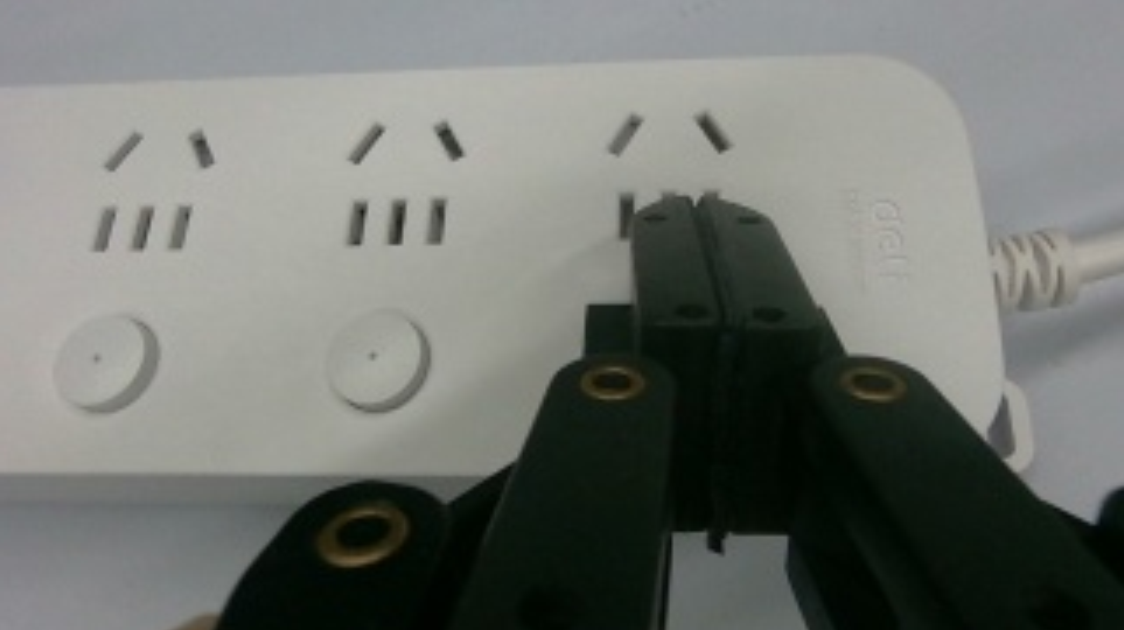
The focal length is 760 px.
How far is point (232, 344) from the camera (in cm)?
11.3
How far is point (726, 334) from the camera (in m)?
0.080
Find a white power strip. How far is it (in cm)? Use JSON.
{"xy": [428, 257], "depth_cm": 11.6}
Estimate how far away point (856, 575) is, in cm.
7.0
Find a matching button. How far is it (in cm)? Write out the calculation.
Position in the image: (376, 358)
Opposite edges: (343, 398), (414, 327)
Size in pixels = sqrt((414 - 343)**2 + (398 - 327)**2) = 100 px
Real size ~ 1.4 cm
Distance from the camera = focal length * real size / size in pixels = 760 * 1.4 / 100 = 10.6 cm
